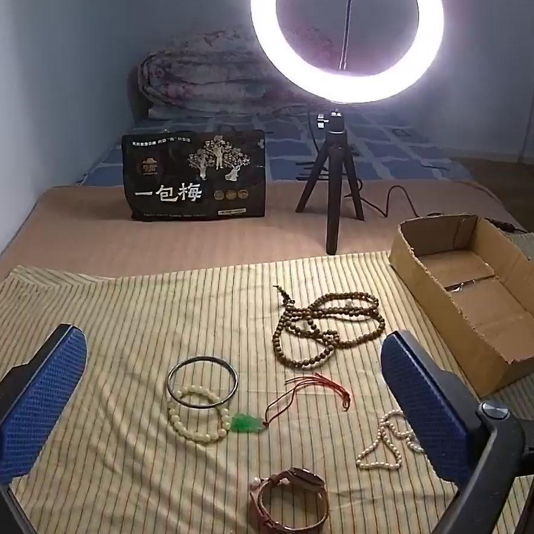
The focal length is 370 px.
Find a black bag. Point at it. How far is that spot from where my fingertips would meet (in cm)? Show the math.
Where the fingertips would meet: pixel (228, 323), depth ≈ 13.1 cm
Black bag: pixel (177, 175), depth ≈ 59.3 cm
Forward = object depth - fingertip depth = 59.3 - 13.1 = 46.2 cm
Right of the fingertips ≈ -8.4 cm
Down from the fingertips ≈ -12.1 cm
Distance = sqrt(forward^2 + right^2 + down^2) = sqrt(46.2^2 + (-8.4)^2 + (-12.1)^2) = 48.5 cm
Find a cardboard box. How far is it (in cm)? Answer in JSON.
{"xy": [505, 319], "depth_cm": 35.9}
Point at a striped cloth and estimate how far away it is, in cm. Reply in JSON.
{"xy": [115, 484], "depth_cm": 24.8}
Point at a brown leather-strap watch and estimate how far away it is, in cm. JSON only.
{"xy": [295, 476], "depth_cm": 24.0}
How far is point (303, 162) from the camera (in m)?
0.868
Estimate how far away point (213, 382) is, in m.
0.344
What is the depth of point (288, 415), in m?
0.306
